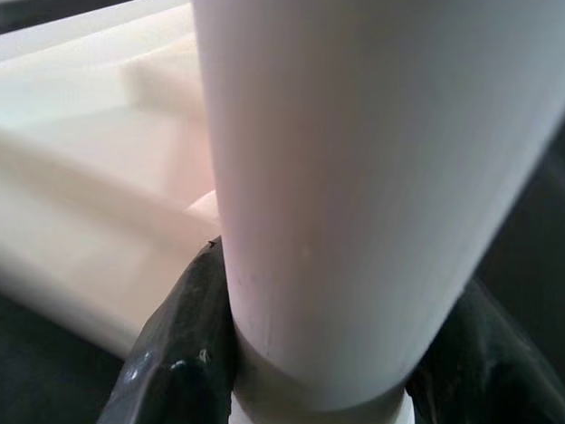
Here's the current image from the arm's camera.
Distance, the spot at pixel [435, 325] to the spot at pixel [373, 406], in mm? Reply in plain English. I'd say 18 mm.
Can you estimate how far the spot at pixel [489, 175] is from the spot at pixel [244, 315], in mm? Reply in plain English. My estimate is 46 mm.
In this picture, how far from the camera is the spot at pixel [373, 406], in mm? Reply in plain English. About 65 mm from the camera.
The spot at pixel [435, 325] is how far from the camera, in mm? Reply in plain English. Somewhere near 61 mm.
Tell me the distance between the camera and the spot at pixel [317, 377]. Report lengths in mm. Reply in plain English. Around 60 mm.
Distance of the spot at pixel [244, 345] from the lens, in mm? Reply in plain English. 65 mm or so.
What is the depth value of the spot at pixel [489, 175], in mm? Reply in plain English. I'd say 58 mm.
